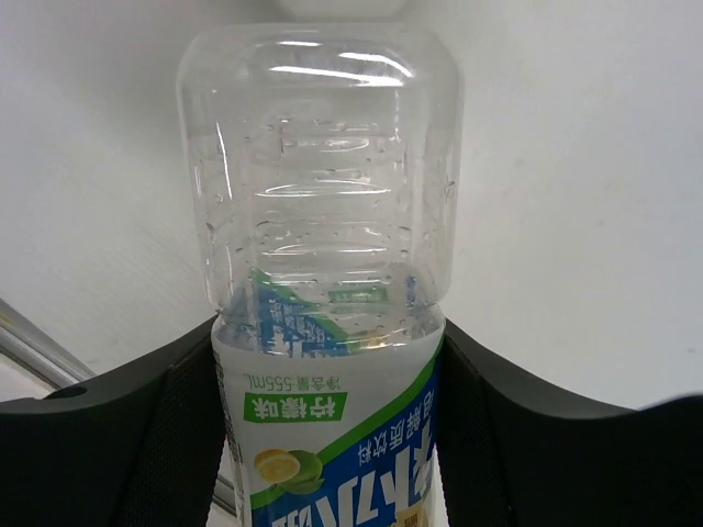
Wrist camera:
Compared with the spot at pixel x=85, y=255, the spot at pixel x=685, y=384 is farther from the lens by 2.6 inches.
In this image, the depth of the spot at pixel x=42, y=355 is roughly 10.4 inches.
Checking the spot at pixel x=160, y=66 against the spot at pixel x=537, y=509, the one with less depth is the spot at pixel x=537, y=509.
